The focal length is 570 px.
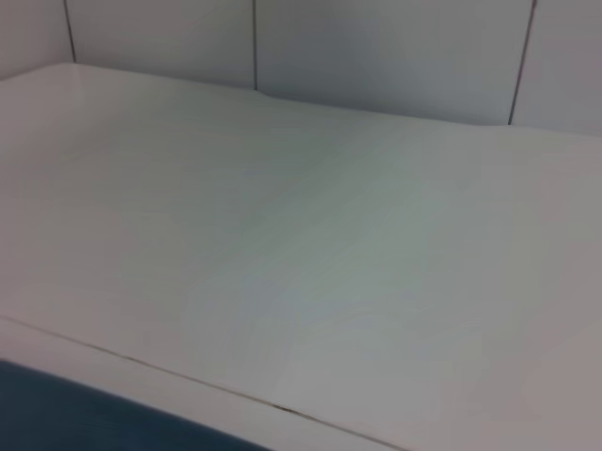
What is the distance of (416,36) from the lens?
2.588 feet

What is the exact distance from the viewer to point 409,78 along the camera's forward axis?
0.818 meters

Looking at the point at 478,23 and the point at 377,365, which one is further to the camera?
the point at 478,23

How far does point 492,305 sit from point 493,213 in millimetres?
160

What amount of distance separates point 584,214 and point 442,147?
207 millimetres

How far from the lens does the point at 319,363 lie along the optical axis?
0.383 m

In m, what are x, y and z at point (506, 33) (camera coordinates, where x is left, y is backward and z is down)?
(-0.259, -0.746, -0.252)

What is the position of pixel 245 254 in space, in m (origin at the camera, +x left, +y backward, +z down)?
(0.053, -0.501, 0.023)

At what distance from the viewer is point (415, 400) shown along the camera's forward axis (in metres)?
0.356

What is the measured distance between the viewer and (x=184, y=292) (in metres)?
0.450

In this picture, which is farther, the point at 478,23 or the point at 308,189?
the point at 478,23

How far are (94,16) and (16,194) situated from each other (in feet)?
1.778

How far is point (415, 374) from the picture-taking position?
0.376 m

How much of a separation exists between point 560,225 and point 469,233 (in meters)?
0.097

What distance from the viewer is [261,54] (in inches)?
35.17

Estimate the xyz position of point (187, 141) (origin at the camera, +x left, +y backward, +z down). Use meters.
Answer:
(0.153, -0.735, -0.111)

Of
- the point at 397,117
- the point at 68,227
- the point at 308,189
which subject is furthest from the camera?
the point at 397,117

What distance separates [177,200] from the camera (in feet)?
1.927

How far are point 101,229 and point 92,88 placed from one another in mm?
479

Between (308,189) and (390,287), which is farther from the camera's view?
(308,189)

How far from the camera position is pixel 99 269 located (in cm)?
47.6

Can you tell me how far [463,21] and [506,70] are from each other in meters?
0.088

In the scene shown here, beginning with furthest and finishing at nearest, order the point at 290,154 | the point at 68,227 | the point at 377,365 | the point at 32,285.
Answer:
1. the point at 290,154
2. the point at 68,227
3. the point at 32,285
4. the point at 377,365
